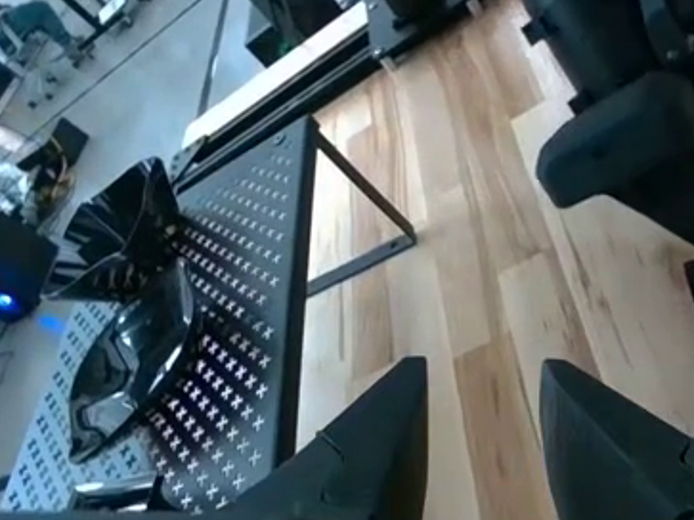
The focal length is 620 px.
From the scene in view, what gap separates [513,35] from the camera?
0.585 meters

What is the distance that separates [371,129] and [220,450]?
0.436 meters

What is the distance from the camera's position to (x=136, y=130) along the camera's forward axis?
4035 millimetres

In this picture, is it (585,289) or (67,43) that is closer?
(585,289)

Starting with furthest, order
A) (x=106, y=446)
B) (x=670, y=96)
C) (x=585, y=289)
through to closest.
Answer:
(x=585, y=289), (x=106, y=446), (x=670, y=96)

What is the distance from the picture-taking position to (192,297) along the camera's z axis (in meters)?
0.340

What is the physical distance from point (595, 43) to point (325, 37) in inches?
23.33

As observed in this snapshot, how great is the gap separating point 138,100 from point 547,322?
441.2 centimetres

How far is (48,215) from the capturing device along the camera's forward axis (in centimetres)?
426.0

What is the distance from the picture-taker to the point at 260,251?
36.8 cm

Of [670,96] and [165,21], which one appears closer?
[670,96]

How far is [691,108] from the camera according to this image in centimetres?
21.7

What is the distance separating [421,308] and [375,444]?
389 millimetres

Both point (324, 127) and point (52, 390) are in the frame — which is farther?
point (324, 127)

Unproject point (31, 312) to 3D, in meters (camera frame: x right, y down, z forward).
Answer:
(-1.723, 0.298, 3.686)

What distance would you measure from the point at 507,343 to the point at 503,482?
91 mm

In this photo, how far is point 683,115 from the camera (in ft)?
0.703

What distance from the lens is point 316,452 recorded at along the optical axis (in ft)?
0.232

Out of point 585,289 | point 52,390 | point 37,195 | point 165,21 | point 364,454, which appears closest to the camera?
point 364,454

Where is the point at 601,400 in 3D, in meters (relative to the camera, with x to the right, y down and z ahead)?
(0.036, 0.020, 0.083)

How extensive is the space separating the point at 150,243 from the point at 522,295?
243mm

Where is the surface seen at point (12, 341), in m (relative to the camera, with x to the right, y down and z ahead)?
(-1.769, 0.442, 3.571)

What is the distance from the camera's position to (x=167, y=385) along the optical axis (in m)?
0.319
